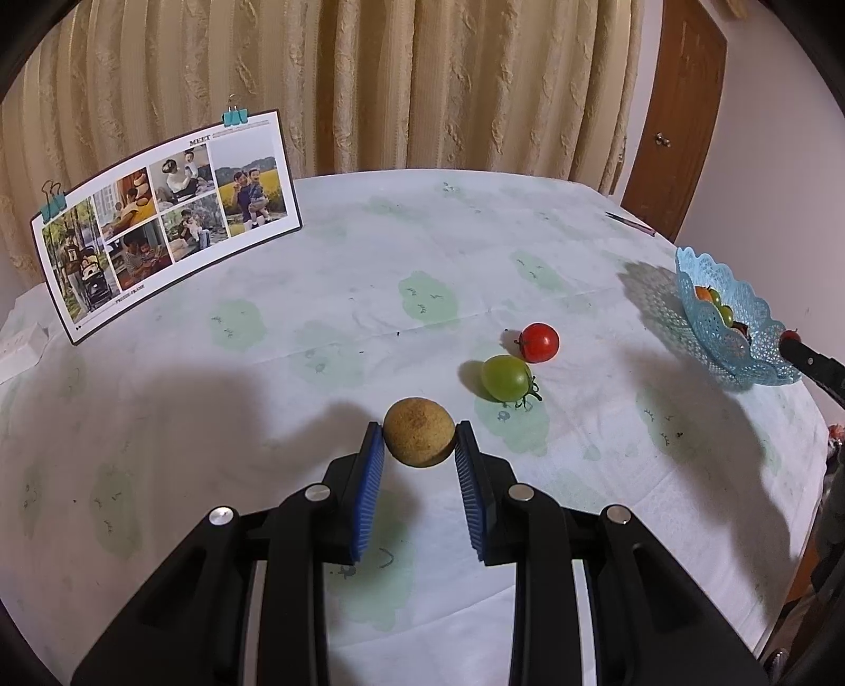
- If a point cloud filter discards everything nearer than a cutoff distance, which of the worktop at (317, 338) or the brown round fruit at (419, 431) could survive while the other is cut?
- The worktop.
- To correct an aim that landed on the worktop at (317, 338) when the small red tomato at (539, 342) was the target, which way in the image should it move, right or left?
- Right.
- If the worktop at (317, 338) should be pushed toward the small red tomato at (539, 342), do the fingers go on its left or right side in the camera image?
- Left.
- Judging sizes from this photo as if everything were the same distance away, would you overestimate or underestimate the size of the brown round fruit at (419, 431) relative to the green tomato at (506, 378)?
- Overestimate.
